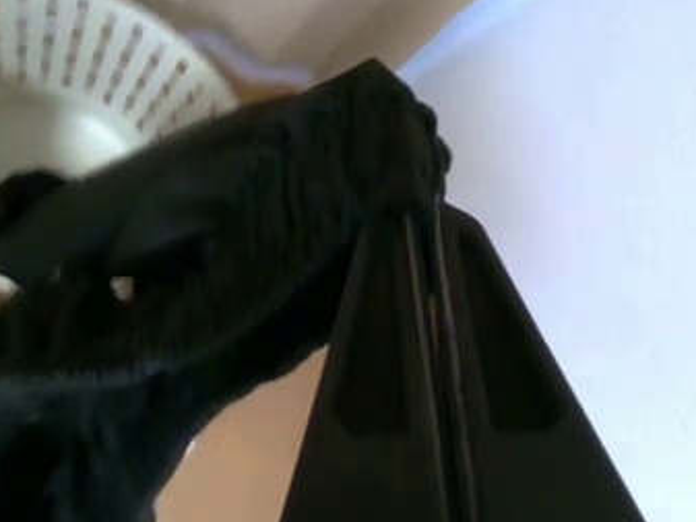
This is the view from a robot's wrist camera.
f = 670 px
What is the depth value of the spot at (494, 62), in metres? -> 0.939 metres.
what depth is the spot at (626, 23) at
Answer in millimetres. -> Approximately 739 millimetres.
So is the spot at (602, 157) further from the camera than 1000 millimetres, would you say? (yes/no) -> no
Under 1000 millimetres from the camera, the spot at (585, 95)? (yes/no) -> yes
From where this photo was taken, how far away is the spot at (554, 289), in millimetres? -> The depth is 779 millimetres.
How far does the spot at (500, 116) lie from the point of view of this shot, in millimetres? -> It's roughly 913 millimetres from the lens.
